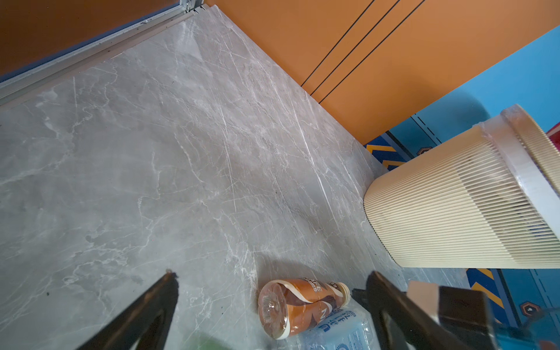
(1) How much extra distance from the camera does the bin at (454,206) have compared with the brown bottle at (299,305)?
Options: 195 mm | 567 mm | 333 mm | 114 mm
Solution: 114 mm
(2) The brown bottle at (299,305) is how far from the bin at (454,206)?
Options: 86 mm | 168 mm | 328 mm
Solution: 328 mm
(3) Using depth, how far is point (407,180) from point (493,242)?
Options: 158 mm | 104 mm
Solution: 158 mm
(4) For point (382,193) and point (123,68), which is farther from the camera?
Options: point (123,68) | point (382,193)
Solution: point (382,193)
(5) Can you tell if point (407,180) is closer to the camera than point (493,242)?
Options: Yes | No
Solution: No
